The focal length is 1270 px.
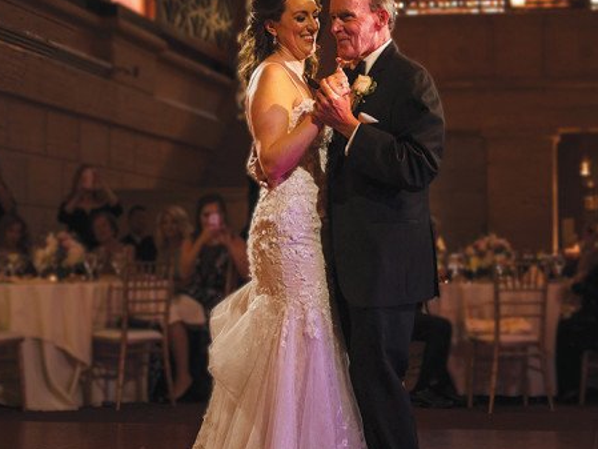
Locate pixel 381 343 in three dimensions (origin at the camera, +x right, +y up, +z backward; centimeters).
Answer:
(21, -30, -325)

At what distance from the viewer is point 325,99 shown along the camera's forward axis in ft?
10.3

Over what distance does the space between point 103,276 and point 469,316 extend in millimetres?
2405

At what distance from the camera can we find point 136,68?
12.8 metres

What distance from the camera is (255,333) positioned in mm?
3417

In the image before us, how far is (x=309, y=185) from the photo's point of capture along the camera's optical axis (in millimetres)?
3421

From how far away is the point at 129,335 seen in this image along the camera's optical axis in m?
7.77

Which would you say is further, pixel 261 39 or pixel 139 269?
pixel 139 269

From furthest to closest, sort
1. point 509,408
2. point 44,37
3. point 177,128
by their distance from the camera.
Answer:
1. point 177,128
2. point 44,37
3. point 509,408

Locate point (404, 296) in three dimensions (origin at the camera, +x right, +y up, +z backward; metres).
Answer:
(0.27, -0.18, -3.26)

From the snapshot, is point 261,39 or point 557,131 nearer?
point 261,39

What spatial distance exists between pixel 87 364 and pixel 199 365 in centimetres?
80

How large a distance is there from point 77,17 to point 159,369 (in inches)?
181

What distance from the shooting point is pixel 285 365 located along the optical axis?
330 cm

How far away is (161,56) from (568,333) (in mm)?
6774

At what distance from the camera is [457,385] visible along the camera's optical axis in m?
7.85

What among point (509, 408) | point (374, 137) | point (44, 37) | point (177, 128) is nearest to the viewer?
point (374, 137)

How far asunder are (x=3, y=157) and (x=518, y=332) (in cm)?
486

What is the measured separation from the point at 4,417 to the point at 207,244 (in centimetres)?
184

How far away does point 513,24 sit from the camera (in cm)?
1662

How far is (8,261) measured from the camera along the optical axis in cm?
791

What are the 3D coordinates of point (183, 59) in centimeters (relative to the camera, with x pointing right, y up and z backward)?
(-125, 178, -1389)

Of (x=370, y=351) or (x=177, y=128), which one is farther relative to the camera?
(x=177, y=128)
